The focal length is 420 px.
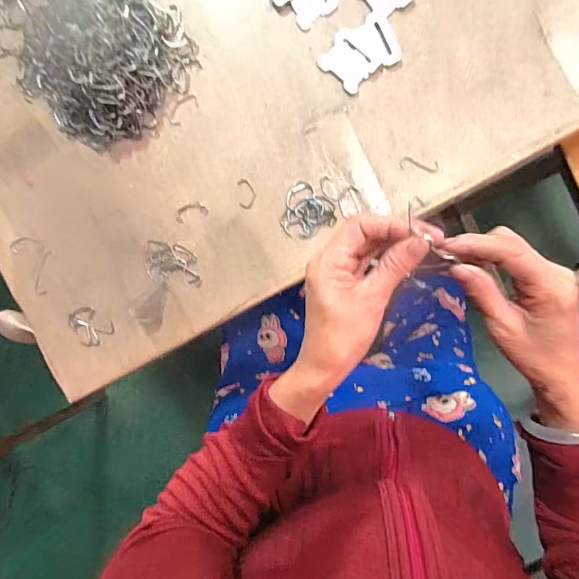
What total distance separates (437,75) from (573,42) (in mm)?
133

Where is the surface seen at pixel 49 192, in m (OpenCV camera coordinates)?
(-0.268, -0.109, 0.468)

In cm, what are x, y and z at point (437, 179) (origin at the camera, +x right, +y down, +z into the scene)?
(15.0, -11.2, 42.6)

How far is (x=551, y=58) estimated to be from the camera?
41.1cm

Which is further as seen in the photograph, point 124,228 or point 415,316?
point 415,316

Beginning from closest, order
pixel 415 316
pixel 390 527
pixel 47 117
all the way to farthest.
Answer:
1. pixel 390 527
2. pixel 47 117
3. pixel 415 316

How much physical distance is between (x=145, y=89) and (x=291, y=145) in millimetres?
163

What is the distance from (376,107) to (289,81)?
0.095m

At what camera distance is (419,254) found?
27.1 cm

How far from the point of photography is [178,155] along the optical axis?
0.456m

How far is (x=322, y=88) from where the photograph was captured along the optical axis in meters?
0.435

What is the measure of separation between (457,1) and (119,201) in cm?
40.4

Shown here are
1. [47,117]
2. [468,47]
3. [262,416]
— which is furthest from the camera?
[47,117]

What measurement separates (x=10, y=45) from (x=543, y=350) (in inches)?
23.82

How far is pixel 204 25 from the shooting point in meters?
0.446

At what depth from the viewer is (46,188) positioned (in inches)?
18.41

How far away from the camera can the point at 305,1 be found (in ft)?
1.414

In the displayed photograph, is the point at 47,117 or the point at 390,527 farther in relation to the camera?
the point at 47,117

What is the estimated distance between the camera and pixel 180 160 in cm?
45.5

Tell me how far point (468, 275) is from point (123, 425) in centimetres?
127.9

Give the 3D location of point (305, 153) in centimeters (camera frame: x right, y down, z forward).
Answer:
(1.7, -14.3, 43.8)

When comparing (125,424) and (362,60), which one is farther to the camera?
(125,424)

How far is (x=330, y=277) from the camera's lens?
10.91 inches
